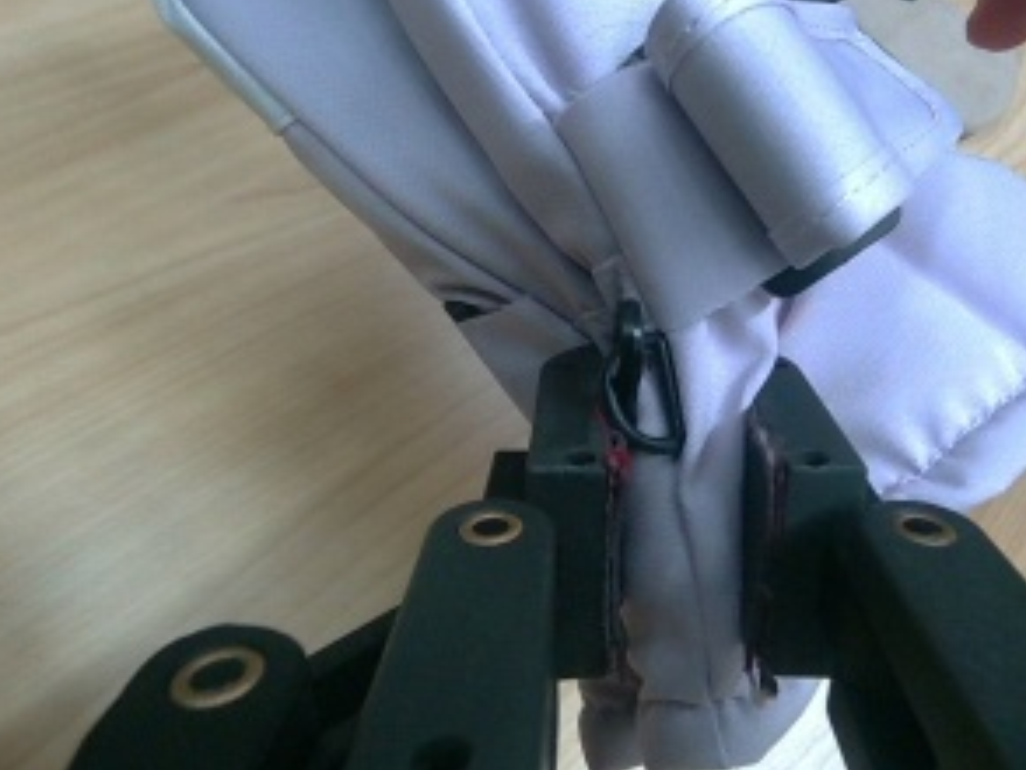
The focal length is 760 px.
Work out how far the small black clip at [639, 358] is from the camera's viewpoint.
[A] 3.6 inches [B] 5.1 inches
[A] 3.6 inches
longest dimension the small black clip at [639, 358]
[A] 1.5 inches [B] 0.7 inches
[B] 0.7 inches
